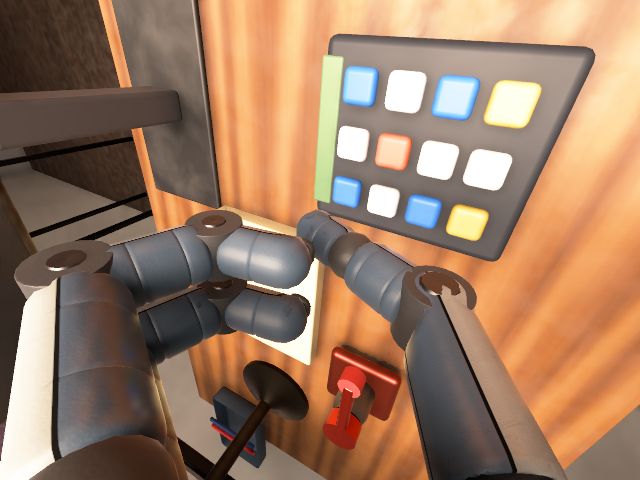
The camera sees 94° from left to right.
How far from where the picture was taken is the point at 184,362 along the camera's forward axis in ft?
3.405

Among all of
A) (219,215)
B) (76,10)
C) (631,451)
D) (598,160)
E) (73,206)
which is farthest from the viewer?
(73,206)

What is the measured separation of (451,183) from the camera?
0.242 meters

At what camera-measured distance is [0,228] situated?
25.0 centimetres

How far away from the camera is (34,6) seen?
1.526m

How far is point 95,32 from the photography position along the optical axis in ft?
4.633

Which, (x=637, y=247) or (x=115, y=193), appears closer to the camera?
(x=637, y=247)

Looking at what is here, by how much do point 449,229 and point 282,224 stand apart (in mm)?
200

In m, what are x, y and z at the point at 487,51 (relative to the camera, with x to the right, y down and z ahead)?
(0.111, -0.125, 0.196)

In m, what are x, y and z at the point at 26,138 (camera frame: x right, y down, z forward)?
(-0.239, -0.083, 0.242)

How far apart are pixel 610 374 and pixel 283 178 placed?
0.377 metres

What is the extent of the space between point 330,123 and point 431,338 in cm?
23.5

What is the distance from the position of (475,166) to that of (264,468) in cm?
91.5

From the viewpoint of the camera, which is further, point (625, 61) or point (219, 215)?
point (625, 61)

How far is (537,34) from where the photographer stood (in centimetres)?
19.8

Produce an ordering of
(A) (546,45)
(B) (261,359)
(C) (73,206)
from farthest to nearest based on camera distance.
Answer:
(C) (73,206)
(B) (261,359)
(A) (546,45)

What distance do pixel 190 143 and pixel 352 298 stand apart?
0.288 meters

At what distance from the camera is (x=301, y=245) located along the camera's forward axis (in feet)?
0.270

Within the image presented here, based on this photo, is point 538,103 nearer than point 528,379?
Yes

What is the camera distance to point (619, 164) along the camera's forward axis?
0.209m

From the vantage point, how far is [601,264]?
0.788ft

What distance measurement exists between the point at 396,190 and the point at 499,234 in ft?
0.297

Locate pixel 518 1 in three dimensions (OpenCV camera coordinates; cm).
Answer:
(13.1, -15.7, 19.6)
